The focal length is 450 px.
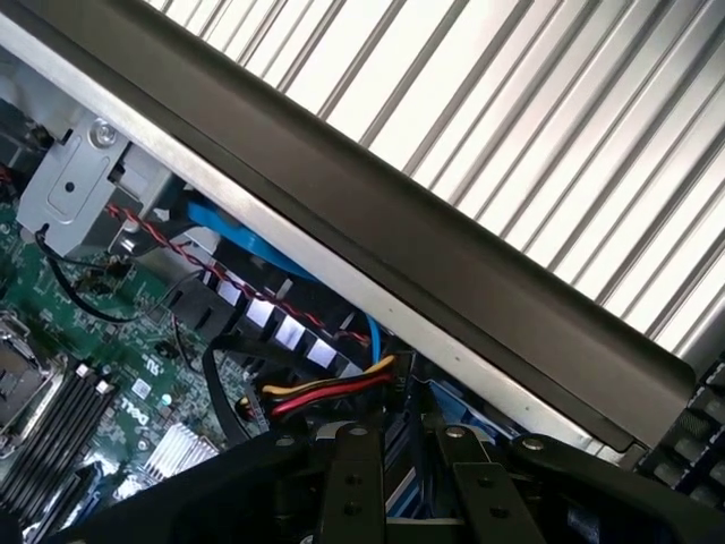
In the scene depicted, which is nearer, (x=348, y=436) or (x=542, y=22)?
(x=348, y=436)

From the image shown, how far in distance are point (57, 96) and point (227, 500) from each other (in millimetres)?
277

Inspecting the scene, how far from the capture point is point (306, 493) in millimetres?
94

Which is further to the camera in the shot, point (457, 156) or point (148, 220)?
point (457, 156)

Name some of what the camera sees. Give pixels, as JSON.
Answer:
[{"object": "blue cable", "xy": [244, 244]}]

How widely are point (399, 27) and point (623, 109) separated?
17.4 centimetres

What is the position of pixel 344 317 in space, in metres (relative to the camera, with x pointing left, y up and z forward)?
(0.009, -0.020, 0.222)

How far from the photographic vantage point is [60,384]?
349mm

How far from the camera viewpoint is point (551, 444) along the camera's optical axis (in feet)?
0.320

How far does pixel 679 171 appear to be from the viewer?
30.8 cm

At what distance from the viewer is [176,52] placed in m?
0.172

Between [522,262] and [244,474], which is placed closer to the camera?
[244,474]

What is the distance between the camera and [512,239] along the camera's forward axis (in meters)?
0.323

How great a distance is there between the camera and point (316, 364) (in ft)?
0.780

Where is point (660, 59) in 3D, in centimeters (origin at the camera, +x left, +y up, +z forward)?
(-20.9, 15.2, 30.9)

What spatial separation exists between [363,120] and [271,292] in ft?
0.576

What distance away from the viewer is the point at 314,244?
0.529ft

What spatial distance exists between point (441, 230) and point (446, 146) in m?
0.196
